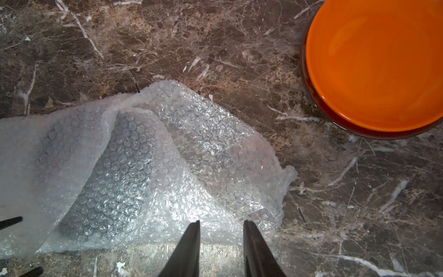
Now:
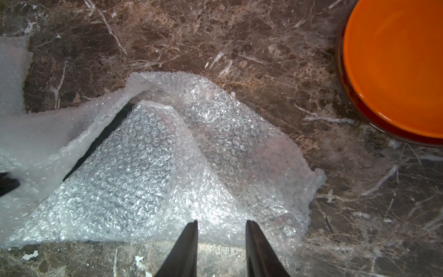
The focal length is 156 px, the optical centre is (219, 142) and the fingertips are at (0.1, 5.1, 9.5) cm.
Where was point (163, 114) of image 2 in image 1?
[143, 118]
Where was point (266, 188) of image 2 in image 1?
[243, 186]
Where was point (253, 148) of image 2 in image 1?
[230, 148]
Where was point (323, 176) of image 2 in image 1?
[293, 173]
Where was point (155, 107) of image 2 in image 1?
[135, 111]
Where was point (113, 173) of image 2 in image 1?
[92, 178]
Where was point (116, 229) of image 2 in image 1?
[95, 236]
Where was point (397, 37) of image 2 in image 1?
[350, 44]
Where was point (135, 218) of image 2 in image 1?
[115, 223]
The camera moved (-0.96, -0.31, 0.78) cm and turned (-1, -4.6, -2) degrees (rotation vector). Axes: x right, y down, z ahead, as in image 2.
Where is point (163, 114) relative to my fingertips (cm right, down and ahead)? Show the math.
Match in image 1: (143, 118)
Lens distortion: small
Corrected for the turn = (143, 118) rotated by (1, 4.6, 2) degrees = (159, 114)
Shift in x = 159 - 163 = -4 px, too small to triangulate
Estimated depth ≈ 17.5 cm
Right of the camera ≈ -6.2 cm
Down from the camera ≈ -2.9 cm
From the fingertips = (right, down, depth) - fingertips = (-6.2, -2.9, 17.5) - (0.1, 5.1, 9.5) = (-6.3, -8.0, 8.0) cm
Between the fingers? no
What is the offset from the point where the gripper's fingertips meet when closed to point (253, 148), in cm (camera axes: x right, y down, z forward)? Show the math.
Match in image 1: (230, 148)
Lens distortion: small
Corrected for the turn = (230, 148) rotated by (1, 4.6, 2) degrees = (243, 146)
Shift in x = 243 - 253 = -10 px
Pixels from centre = 243 - 219 = 24 px
Depth = (focal length · move right - pixels from centre · move ahead) / shift = (156 · (-0.96) - 24 · 0.78) / (-10) = (-149.76 - 18.72) / (-10) = -168.48 / (-10) = 16.8 cm
Right of the camera = (x - centre x) · depth / focal length = (253 - 219) · 16.8 / 156 = 3.7 cm
Down from the camera = (y - centre y) · depth / focal length = (148 - 142) · 16.8 / 156 = 0.6 cm
From the fingertips = (right, down, depth) - fingertips = (3.7, 0.6, 16.8) - (0.1, 5.1, 9.5) = (3.6, -4.5, 7.3) cm
Between the fingers? no
